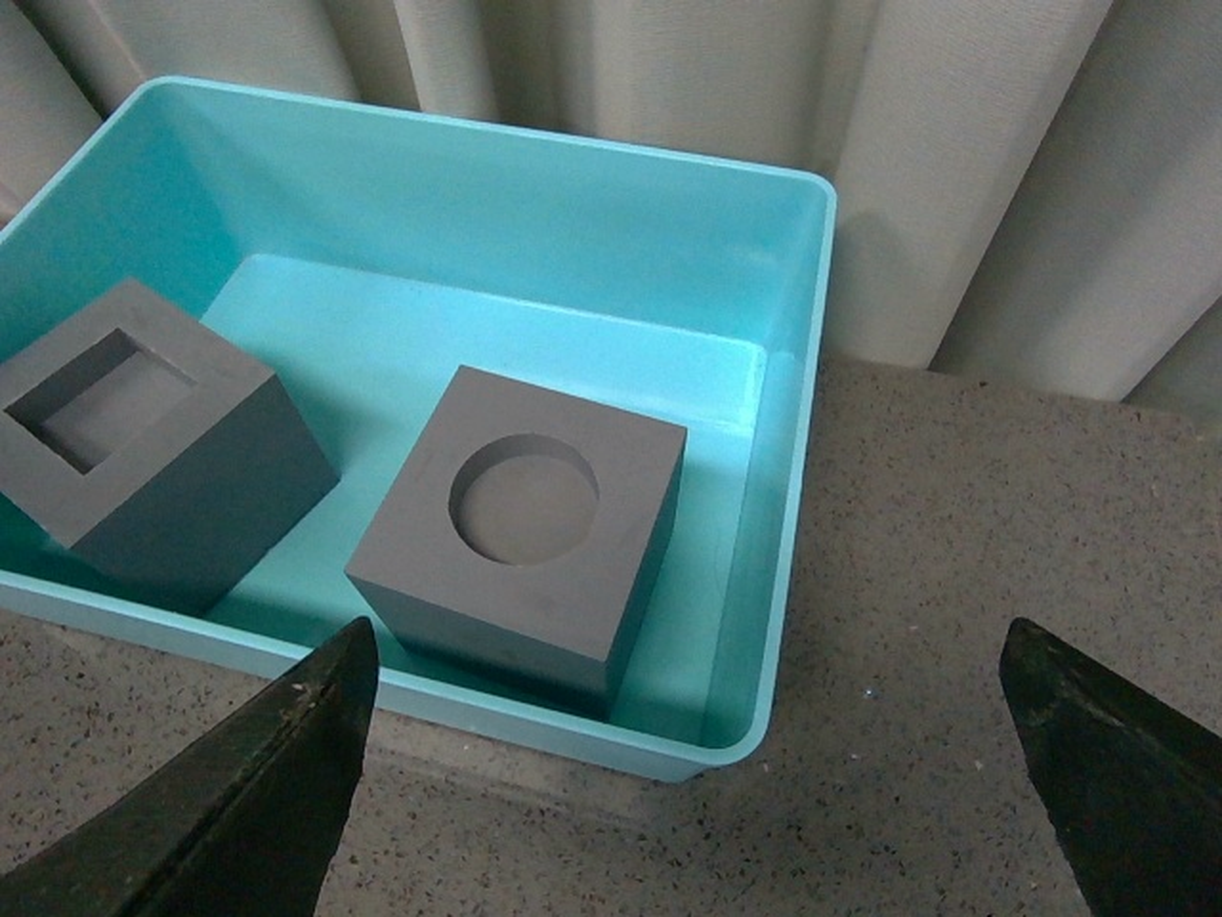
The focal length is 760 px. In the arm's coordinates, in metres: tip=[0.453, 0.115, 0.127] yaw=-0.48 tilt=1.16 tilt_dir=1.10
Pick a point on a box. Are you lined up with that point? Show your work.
Box: at (510, 553)
Going straight down, the gripper lands at: (647, 879)
Offset right in the image ≈ -0.045 m
Offset up in the image ≈ 0.086 m
Image right, in the arm's axes = (cos(yaw), sin(yaw)) = (cos(-0.48), sin(-0.48)) = (0.887, -0.462)
Image up, in the arm's axes = (-sin(yaw), cos(yaw)) = (0.462, 0.887)
Move = offset right × image right + offset up × image up = -0.045 × (0.887, -0.462) + 0.086 × (0.462, 0.887) = (0.000, 0.097) m
Target = tip + move = (0.453, 0.115) + (0.000, 0.097) = (0.453, 0.212) m
Distance to move = √(0.000² + 0.097²) = 0.097 m
Lined up (within 0.02 m)? 0.097 ≥ 0.02, so no
